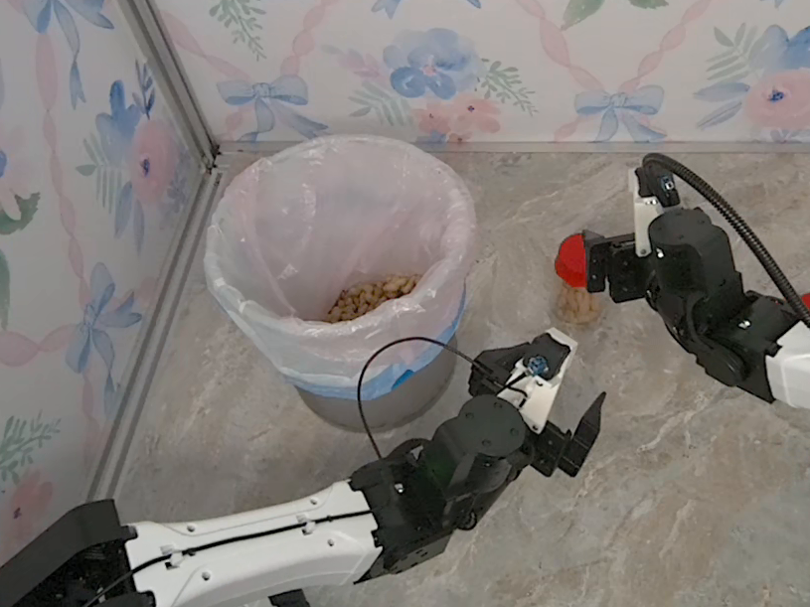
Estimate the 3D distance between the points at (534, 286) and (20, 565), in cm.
70.4
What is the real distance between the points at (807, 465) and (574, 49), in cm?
65.9
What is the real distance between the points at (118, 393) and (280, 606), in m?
0.491
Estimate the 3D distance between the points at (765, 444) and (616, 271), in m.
0.340
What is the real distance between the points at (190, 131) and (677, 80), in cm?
78.7
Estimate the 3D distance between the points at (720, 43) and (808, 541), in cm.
69.0
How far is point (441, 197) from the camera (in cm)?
80.5
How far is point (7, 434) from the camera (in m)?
0.787
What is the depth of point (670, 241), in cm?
64.6
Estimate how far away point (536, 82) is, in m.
1.176
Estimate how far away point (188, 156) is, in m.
1.241
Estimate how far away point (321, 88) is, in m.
1.180
